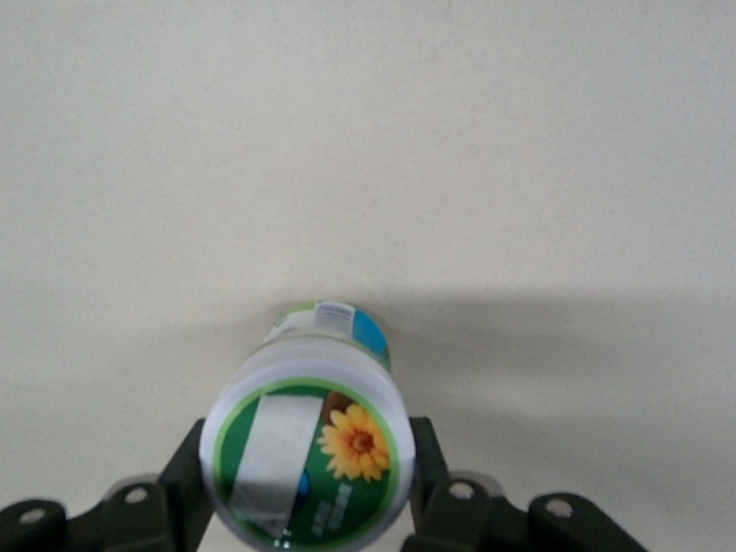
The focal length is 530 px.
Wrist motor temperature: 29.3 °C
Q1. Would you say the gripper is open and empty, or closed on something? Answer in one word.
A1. Closed

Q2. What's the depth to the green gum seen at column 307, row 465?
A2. Approximately 0.132 metres.

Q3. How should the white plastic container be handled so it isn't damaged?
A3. Hold it by its sides with gentle, even pressure so the plastic isn't squashed.

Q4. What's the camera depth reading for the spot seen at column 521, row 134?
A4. I'd say 0.204 metres.

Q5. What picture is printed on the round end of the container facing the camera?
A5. It shows a yellow-orange flower on a green background.

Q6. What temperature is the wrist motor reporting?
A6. 29.3 °C

